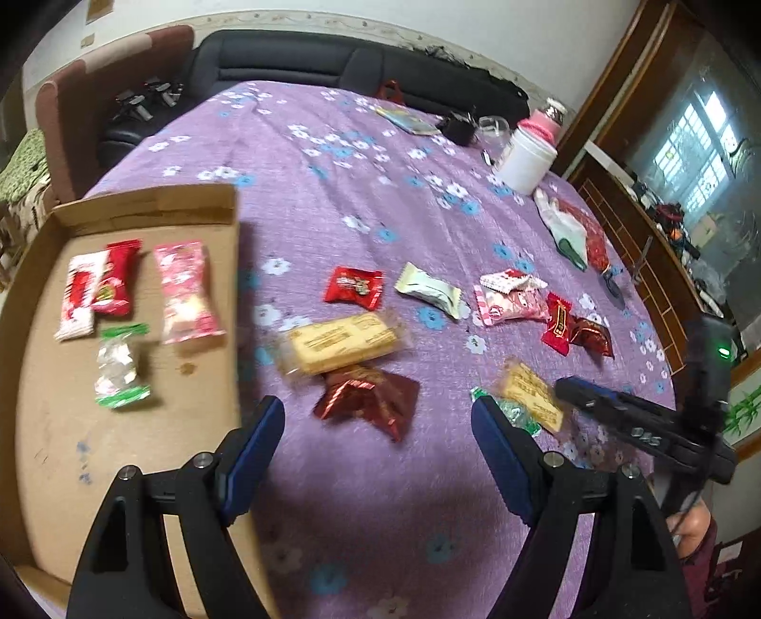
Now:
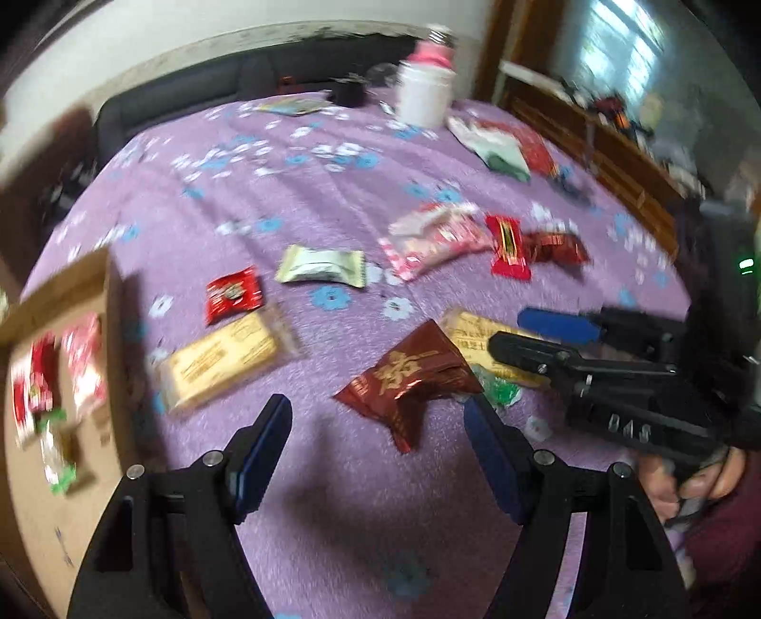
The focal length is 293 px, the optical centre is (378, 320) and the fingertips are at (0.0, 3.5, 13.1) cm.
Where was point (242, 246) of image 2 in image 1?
[364, 245]
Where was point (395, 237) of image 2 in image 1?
[487, 288]
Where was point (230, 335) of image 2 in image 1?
[355, 323]
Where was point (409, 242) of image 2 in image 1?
[496, 296]
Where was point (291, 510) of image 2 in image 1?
[369, 478]
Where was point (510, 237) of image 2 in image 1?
[562, 316]
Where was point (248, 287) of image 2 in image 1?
[374, 288]
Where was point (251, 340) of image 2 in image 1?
[371, 331]
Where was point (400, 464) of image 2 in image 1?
[456, 458]
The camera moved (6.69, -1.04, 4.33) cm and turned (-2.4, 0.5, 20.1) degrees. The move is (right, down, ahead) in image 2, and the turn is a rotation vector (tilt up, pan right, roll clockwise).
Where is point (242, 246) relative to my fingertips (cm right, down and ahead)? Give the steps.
In image 1: (364, 245)
Lens distortion: too large to triangulate
Estimated depth ≈ 20.6 cm
Right of the camera ≈ -10.6 cm
Down from the camera ≈ -5.7 cm
From the fingertips = (right, down, depth) - fingertips = (-10.6, -5.7, 20.6) - (0.0, 3.5, 13.1) = (-10.6, -9.2, 7.5) cm
Is that point where the fingertips would close? no
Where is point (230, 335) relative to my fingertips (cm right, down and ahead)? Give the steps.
In image 1: (355, 323)
Lens distortion: too large to triangulate
Estimated depth ≈ 15.4 cm
Right of the camera ≈ -8.5 cm
Down from the camera ≈ 0.9 cm
From the fingertips = (right, down, depth) - fingertips = (-8.5, 0.9, 15.4) - (0.0, 3.5, 13.1) = (-8.5, -2.6, 2.3) cm
Is that point where the fingertips would close? no
